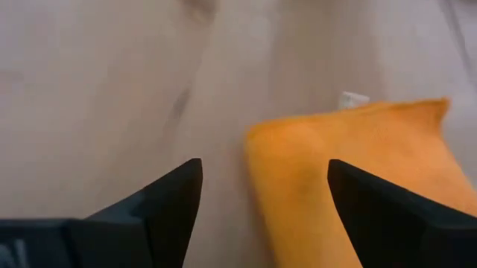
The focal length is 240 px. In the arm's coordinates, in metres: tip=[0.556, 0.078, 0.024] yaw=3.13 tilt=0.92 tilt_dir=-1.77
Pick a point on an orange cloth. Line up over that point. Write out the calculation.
Orange cloth: at (381, 136)
Spot straight below the gripper: (246, 191)
Offset right in the picture ≈ 0.091 m
Offset up in the picture ≈ 0.041 m
Picture right, in the arm's axes = (cos(yaw), sin(yaw)) = (cos(3.13), sin(3.13)) = (-1.000, 0.012)
Picture up, in the arm's axes = (-sin(yaw), cos(yaw)) = (-0.012, -1.000)
Move = offset right × picture right + offset up × picture up = 0.091 × (-1.000, 0.012) + 0.041 × (-0.012, -1.000) = (-0.091, -0.040) m
New position = tip + move = (0.556, 0.078) + (-0.091, -0.040) = (0.465, 0.038) m
Length of the move = √((-0.091)² + (-0.040)²) = 0.099 m
Lined up before moving (within 0.02 m)? 0.099 ≥ 0.02, so no
